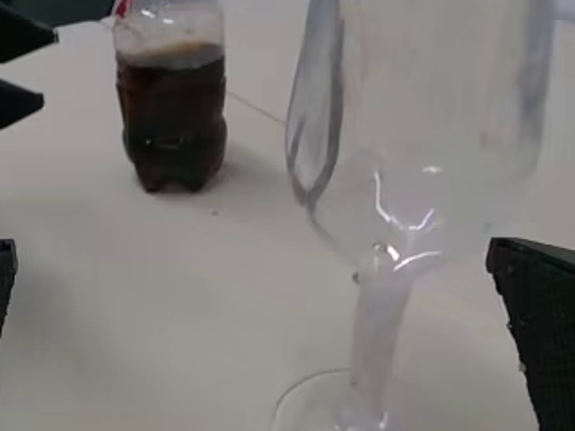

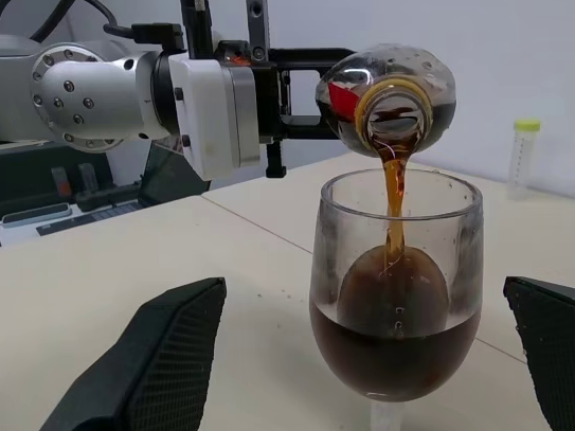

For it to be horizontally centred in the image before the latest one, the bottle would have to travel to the right.
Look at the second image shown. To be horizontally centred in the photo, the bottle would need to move left.
